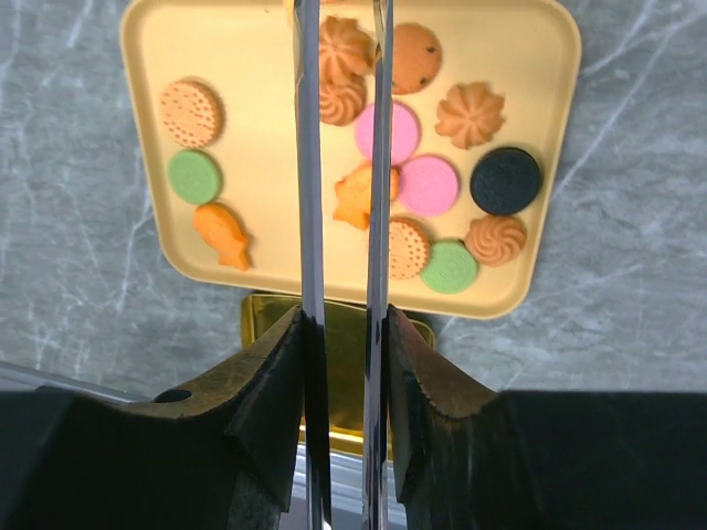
(1) How far back from the lens is the yellow tray near column 516, row 44 in m?
Solution: Approximately 0.264 meters.
(2) How far is the green cookie near column 450, row 271 from me, looking through this camera in m?
Solution: Approximately 0.332 meters.
(3) Judging from the image, how far is the yellow tray near column 516, row 44 from the tan cookie near column 192, row 118 in m?
Solution: Approximately 0.228 meters.
(4) I'm about to grab the green cookie near column 450, row 271. How wide is it in m?
Solution: Approximately 0.036 meters.
